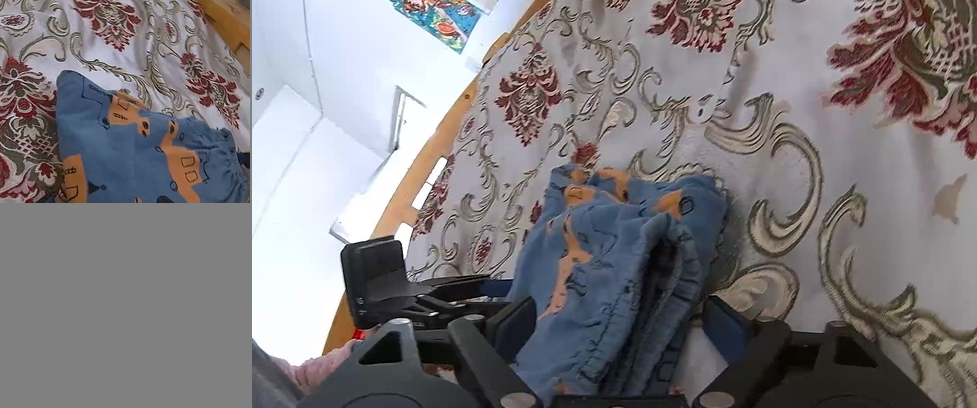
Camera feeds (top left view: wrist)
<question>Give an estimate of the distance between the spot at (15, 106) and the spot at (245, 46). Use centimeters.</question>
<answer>About 68.5 cm.</answer>
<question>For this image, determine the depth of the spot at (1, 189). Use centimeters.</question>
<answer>About 12.8 cm.</answer>
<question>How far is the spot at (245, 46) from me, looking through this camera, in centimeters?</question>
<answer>About 61.1 cm.</answer>
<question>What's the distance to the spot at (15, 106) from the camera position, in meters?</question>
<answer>About 0.192 m.</answer>
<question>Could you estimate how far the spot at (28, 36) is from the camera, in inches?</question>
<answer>About 10.3 in.</answer>
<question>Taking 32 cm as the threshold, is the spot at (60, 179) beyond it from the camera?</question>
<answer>No.</answer>
